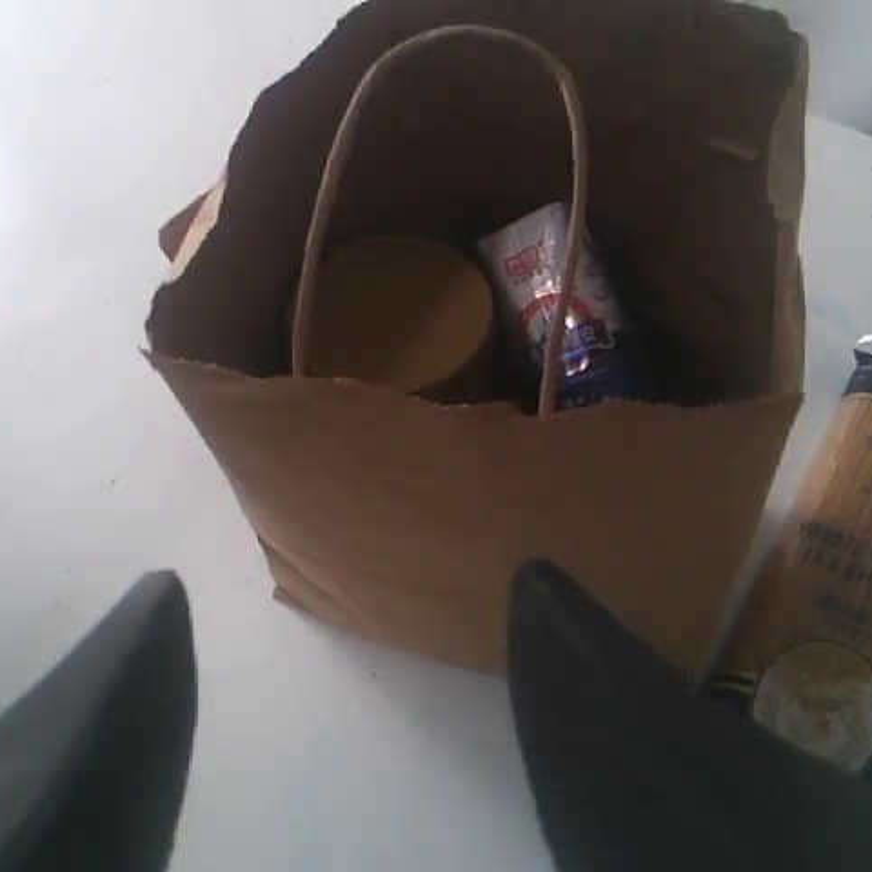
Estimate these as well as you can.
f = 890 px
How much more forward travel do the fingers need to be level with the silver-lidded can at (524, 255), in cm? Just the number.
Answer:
29.4
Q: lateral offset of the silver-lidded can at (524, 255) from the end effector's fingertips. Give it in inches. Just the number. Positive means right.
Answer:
+3.5
